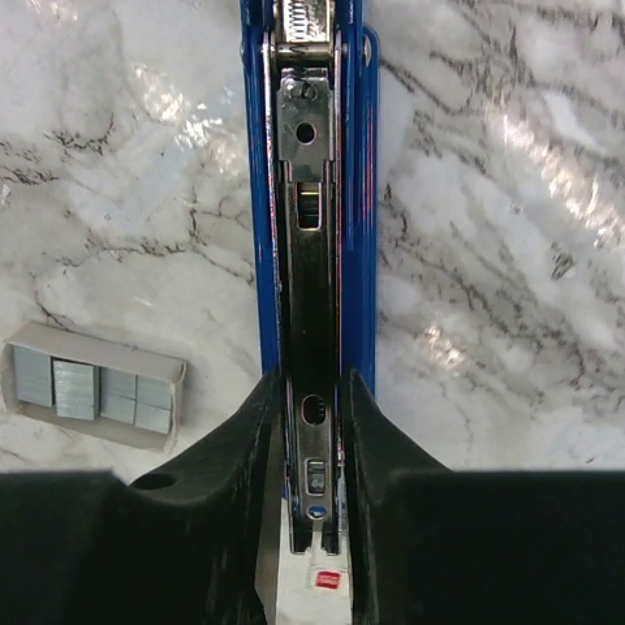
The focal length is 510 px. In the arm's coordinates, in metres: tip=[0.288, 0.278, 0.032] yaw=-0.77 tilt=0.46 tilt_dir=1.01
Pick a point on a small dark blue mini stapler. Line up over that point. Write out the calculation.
Small dark blue mini stapler: pixel (307, 235)
Going straight down, the gripper lands at: (315, 382)
Error right in the picture ≈ 0.001 m
Error up in the picture ≈ 0.047 m
Picture right, in the arm's axes = (cos(yaw), sin(yaw)) = (cos(-0.77), sin(-0.77)) = (0.718, -0.696)
Picture up, in the arm's axes = (-sin(yaw), cos(yaw)) = (0.696, 0.718)
Move = error right × picture right + error up × picture up = 0.001 × (0.718, -0.696) + 0.047 × (0.696, 0.718) = (0.033, 0.033) m
Goal = tip + move = (0.288, 0.278) + (0.033, 0.033) = (0.321, 0.311) m
Length of the move = √(0.033² + 0.033²) = 0.047 m
Lined up before moving (within 0.02 m)? 0.047 ≥ 0.02, so no
